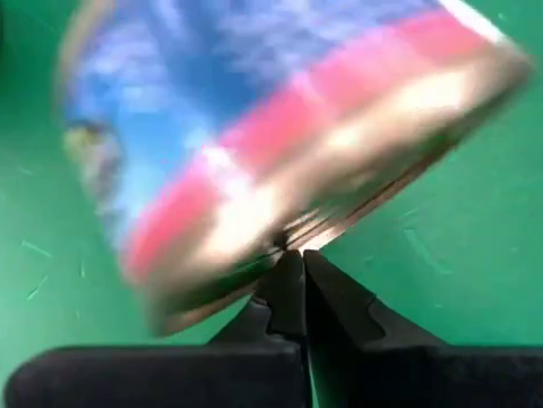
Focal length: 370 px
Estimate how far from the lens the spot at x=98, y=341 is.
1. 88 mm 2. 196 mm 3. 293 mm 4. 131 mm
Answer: 4
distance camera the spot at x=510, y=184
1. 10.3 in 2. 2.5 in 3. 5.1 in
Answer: 3
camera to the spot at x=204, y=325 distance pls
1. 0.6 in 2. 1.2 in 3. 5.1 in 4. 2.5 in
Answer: 3
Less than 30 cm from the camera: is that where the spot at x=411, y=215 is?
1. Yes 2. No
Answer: 1
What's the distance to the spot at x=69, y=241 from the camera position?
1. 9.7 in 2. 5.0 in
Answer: 2
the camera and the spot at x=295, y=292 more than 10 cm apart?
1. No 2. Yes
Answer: 1
